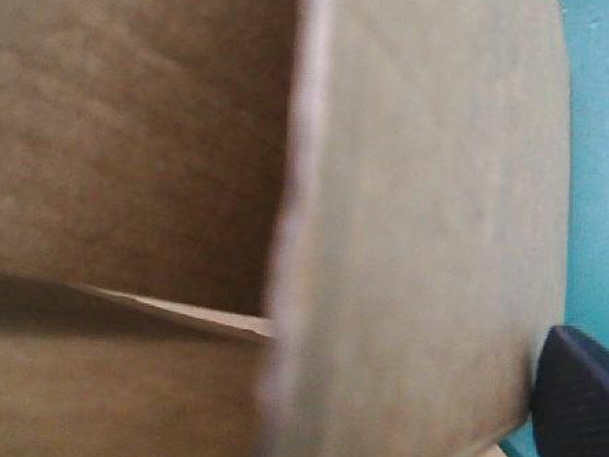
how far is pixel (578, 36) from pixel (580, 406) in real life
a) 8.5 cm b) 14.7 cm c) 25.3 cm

b

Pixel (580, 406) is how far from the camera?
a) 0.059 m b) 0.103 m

b

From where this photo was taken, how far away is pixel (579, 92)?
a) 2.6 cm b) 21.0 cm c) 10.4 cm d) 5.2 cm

b

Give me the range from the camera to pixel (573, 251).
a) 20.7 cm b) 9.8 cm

a

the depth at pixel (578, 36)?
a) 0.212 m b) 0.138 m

a

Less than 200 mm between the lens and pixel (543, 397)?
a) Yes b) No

a

